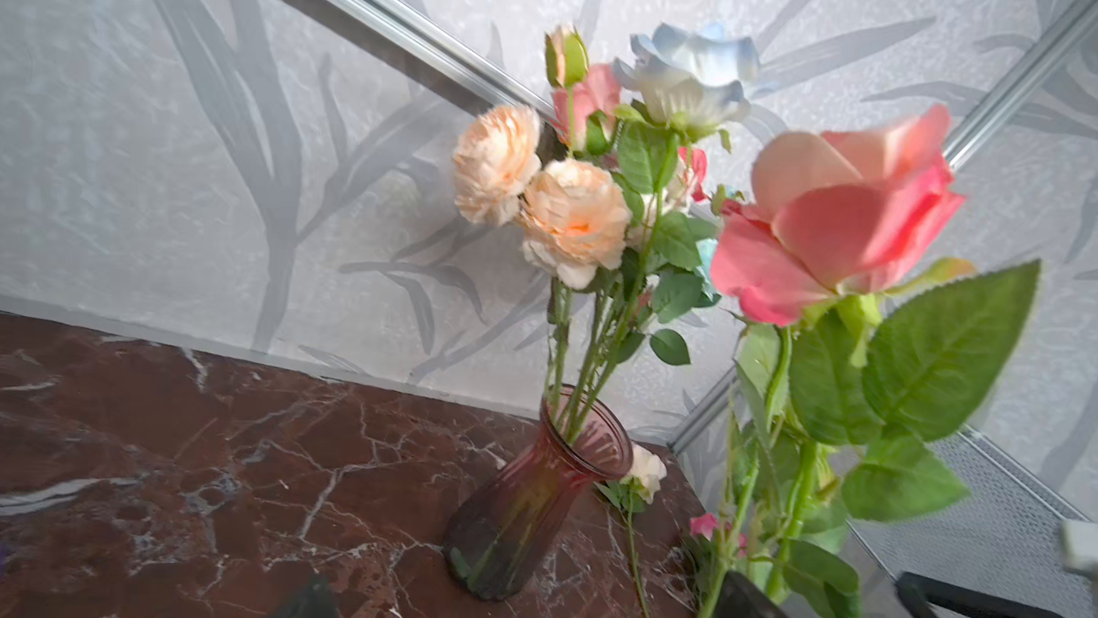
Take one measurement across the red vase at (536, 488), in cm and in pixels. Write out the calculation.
True size: about 22.5 cm
Opposite edges: (455, 577), (608, 410)
Size in pixels = sqrt((608 - 455)^2 + (577 - 410)^2) = 226 px
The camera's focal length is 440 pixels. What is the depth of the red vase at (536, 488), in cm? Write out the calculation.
Depth = focal length * true size / size in pixels = 440 * 22.5 / 226 = 43.8 cm
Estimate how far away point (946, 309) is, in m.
0.142
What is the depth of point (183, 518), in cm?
37.5
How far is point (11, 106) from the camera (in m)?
0.367
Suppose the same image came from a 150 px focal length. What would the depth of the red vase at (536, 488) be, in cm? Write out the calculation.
Depth = focal length * true size / size in pixels = 150 * 22.5 / 226 = 14.9 cm
